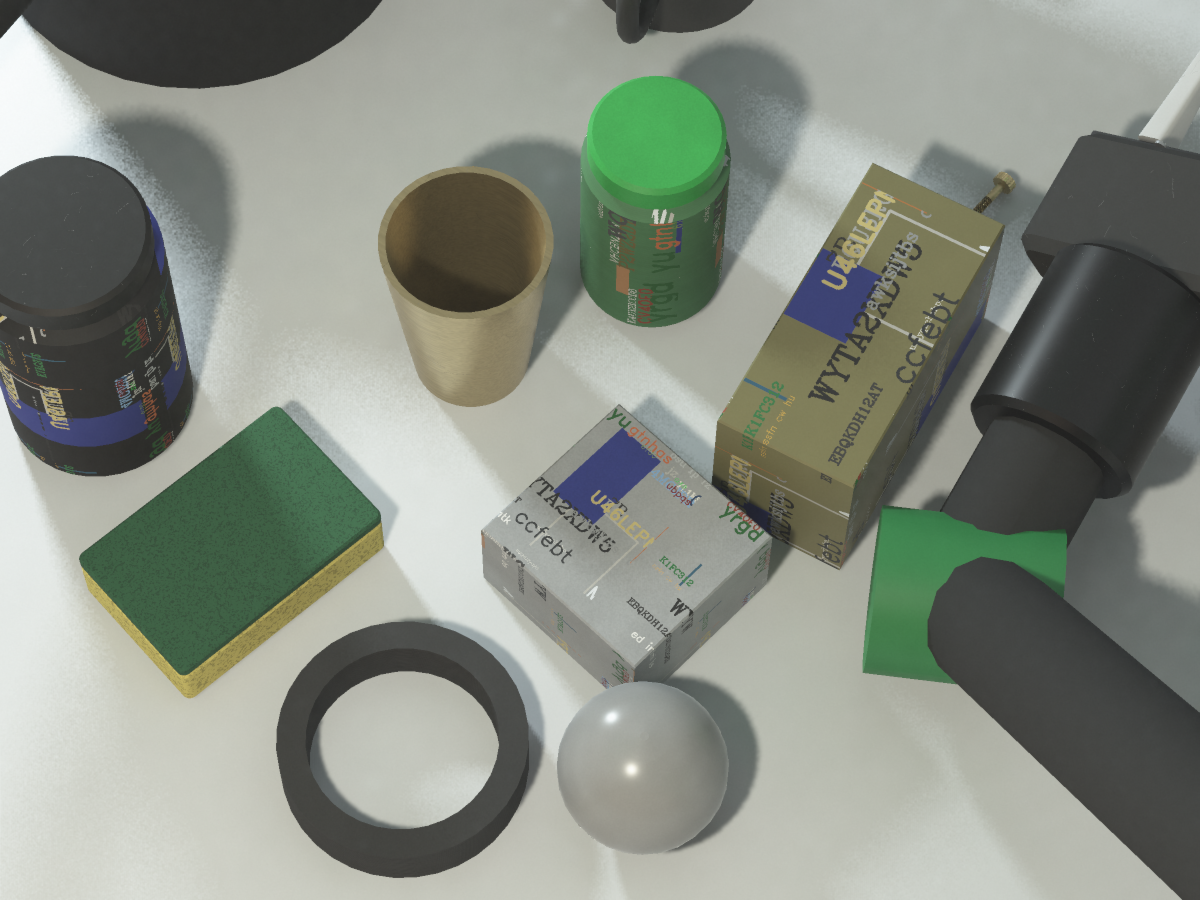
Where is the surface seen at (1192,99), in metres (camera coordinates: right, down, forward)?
(0.244, -0.144, 1.421)

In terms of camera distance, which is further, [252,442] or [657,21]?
[657,21]

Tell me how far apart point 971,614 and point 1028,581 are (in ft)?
0.089

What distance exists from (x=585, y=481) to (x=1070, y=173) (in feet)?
0.781

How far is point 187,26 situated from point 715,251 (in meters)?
0.246

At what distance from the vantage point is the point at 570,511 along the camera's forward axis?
4.490 feet

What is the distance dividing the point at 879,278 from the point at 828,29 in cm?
18.8

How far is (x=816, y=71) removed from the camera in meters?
1.516

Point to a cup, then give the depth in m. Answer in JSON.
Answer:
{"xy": [467, 267], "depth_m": 1.435}

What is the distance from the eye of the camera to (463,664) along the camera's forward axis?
4.477 ft

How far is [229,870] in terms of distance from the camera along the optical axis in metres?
1.351

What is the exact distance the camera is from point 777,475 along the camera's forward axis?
1.365 m

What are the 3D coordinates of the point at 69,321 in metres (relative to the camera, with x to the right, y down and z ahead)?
(-0.201, -0.049, 1.306)

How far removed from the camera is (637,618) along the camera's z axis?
1348 mm

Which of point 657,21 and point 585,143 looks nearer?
point 585,143

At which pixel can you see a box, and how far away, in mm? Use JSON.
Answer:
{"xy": [625, 554], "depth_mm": 1360}

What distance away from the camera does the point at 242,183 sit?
1.489 metres

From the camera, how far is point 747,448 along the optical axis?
1359 mm
